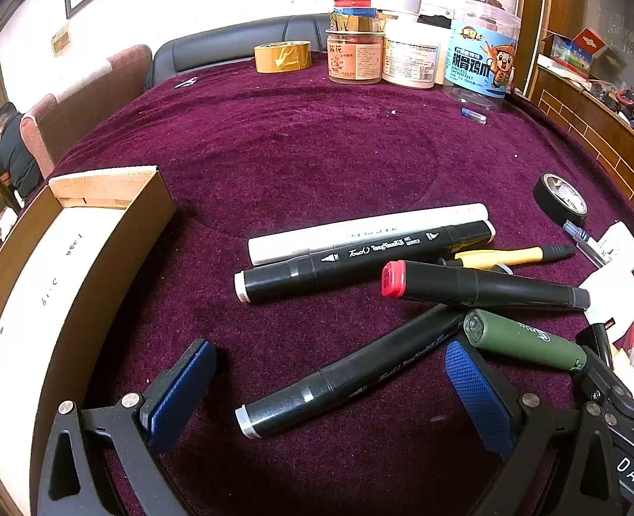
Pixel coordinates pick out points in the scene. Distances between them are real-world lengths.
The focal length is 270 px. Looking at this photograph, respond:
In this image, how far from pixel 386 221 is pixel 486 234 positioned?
6.1cm

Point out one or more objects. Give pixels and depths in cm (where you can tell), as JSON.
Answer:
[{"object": "jars", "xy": [415, 56], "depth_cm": 27.6}, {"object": "bench", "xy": [327, 152], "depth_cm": 20.3}, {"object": "cardboard box", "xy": [64, 276]}]

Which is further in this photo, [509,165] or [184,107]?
[184,107]

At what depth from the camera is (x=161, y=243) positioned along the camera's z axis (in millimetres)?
153

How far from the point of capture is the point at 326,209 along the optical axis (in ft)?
0.535

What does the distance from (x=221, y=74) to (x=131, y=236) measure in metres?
0.471

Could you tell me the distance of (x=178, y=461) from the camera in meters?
0.079

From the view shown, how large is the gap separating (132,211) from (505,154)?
0.318m

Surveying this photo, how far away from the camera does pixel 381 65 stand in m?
0.310

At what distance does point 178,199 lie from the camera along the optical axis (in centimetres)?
17.9

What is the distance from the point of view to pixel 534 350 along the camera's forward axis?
8.4cm

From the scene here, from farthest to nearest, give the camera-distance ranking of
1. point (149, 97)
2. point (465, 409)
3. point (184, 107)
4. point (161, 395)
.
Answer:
point (149, 97) > point (184, 107) > point (465, 409) > point (161, 395)

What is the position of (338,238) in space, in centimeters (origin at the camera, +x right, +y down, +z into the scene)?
(1.1, -0.9, 13.0)

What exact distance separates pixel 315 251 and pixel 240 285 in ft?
0.127

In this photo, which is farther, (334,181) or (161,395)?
(334,181)

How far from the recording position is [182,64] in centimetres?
104.9

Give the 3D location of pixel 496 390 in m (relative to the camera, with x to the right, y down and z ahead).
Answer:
(0.055, 0.041, 0.062)

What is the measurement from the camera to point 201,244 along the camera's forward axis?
15.0 centimetres
